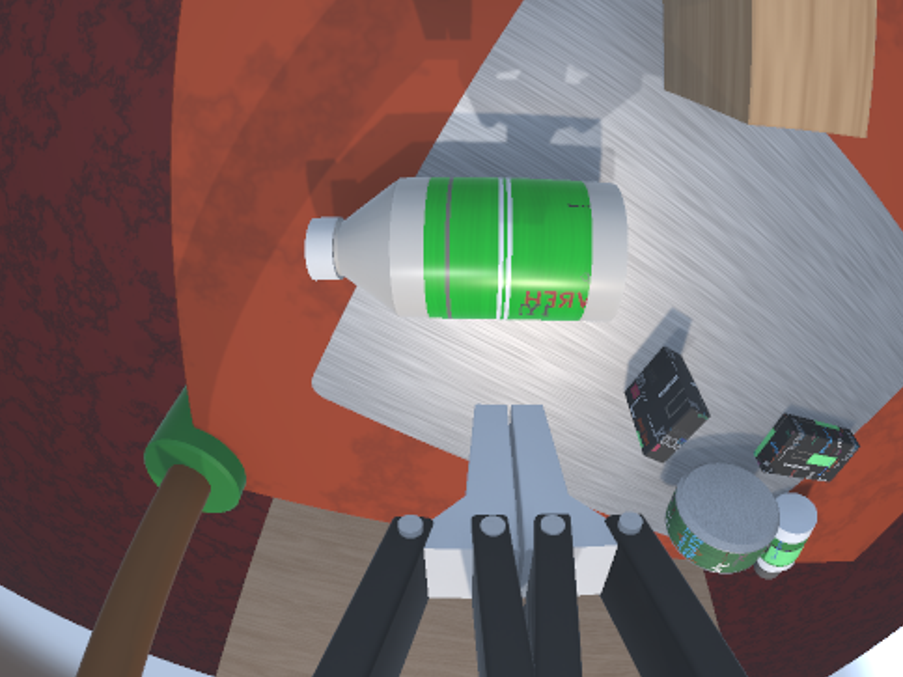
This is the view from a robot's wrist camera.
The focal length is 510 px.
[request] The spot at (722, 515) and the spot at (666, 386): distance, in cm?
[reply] 11.8 centimeters
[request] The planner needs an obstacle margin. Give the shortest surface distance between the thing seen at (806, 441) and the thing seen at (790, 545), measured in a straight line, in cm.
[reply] 3.3 centimeters
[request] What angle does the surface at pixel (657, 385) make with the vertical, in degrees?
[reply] 0 deg
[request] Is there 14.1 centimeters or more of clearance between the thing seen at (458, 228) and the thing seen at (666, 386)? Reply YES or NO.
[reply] NO
